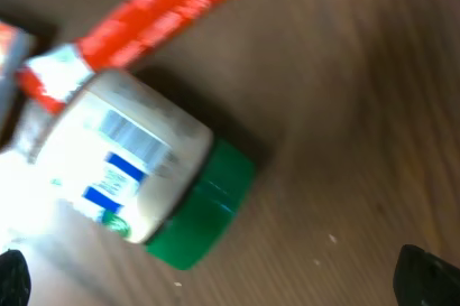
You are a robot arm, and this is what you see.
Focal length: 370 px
Based on the photo, the length of the green lid is estimated at 6.0 centimeters.
In this image, the depth of the green lid is roughly 15.7 centimeters.
